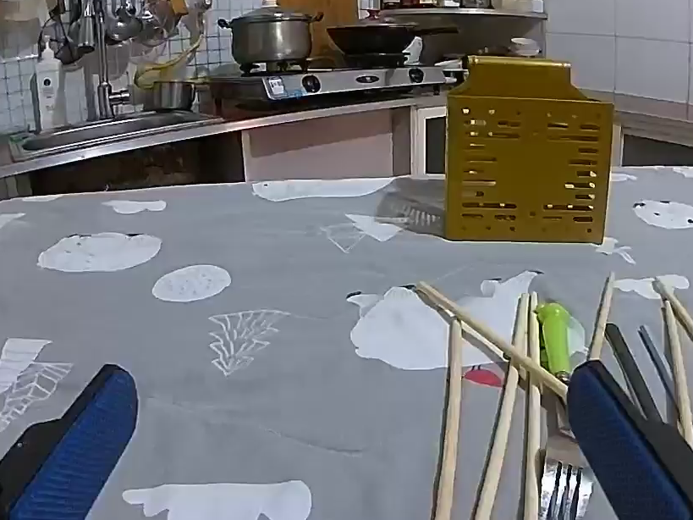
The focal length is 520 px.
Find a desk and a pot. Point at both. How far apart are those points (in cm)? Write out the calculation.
Desk: pixel (222, 359), depth ~ 29.6 cm
Pot: pixel (268, 35), depth ~ 144.9 cm
Difference in the image plane ~ 64.8 cm
Depth difference = 144.9 - 29.6 = 115.3 cm
Total distance = sqrt(difference in the image plane**2 + depth difference**2) = sqrt(64.8**2 + 115.3**2) = 132.3 cm
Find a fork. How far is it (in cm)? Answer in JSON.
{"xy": [563, 495], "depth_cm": 18.5}
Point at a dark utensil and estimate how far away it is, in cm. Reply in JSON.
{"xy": [633, 368], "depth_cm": 26.4}
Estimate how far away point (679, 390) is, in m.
0.231
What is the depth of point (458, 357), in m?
0.290
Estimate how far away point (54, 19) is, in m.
1.334
